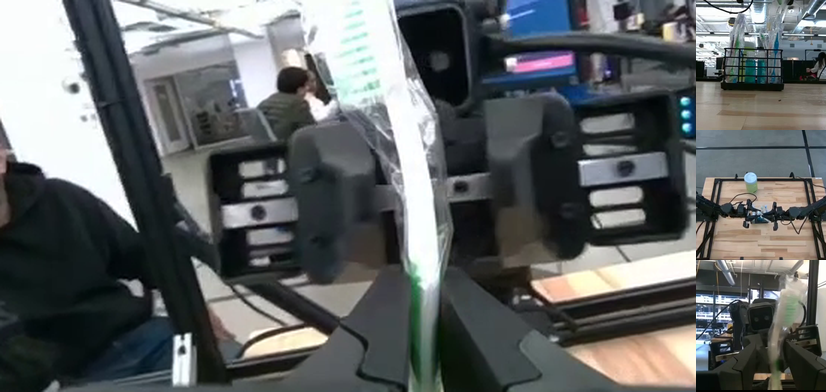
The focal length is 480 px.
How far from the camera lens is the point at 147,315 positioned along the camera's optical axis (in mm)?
1299

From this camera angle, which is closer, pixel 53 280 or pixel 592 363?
pixel 592 363

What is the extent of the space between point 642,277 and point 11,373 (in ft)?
2.738

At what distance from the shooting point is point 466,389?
71mm

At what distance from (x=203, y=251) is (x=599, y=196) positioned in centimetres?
45.4

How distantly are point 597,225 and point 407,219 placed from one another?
0.122m

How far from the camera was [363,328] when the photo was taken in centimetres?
7.4

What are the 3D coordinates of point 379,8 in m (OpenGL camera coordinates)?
(0.006, 0.037, -0.096)

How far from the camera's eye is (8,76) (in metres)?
3.615

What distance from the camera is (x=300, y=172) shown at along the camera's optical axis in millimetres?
174

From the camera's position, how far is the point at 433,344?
0.091 meters

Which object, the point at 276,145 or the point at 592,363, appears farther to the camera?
the point at 592,363

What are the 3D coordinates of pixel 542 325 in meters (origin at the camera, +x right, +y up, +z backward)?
(0.235, -0.157, -0.569)

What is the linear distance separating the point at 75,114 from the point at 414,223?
4262mm

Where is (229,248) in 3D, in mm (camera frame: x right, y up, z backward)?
(-49, -22, -203)

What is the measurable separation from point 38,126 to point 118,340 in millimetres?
3164

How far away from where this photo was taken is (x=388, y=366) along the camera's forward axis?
6.2 centimetres

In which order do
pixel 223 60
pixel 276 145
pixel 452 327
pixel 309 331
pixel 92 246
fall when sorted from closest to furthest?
pixel 452 327, pixel 276 145, pixel 309 331, pixel 92 246, pixel 223 60

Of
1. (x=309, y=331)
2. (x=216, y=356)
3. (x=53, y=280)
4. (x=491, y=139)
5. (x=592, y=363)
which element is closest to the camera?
(x=491, y=139)

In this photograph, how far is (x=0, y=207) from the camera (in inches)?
42.09

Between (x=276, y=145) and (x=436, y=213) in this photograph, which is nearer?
(x=436, y=213)

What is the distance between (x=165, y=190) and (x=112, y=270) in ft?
2.869

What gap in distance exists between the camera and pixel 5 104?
142.39 inches
